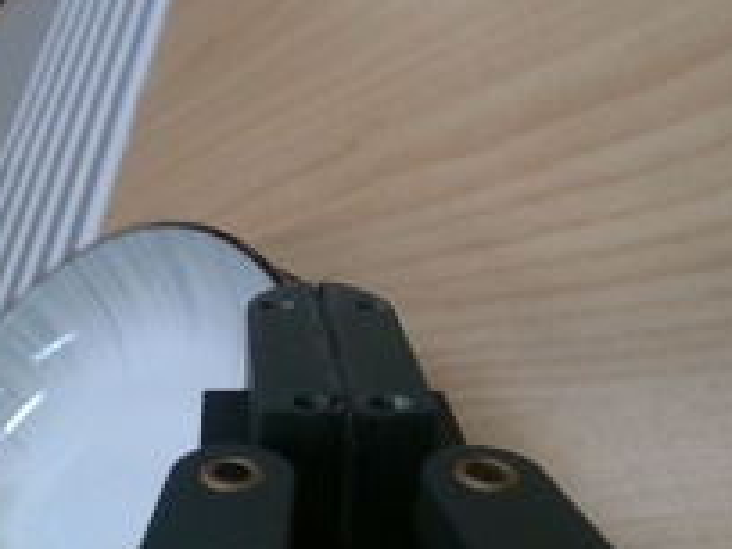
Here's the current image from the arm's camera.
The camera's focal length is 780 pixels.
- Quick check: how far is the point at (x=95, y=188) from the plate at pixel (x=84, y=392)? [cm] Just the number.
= 15.8
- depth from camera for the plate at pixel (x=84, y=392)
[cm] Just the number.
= 20.0
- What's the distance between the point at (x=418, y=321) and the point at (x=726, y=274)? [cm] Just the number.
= 6.4
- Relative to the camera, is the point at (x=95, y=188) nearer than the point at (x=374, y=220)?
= No
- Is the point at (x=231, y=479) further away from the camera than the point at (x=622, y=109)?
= No
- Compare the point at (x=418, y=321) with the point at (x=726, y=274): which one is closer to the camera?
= point at (x=726, y=274)
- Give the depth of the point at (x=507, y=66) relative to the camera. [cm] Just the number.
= 20.4
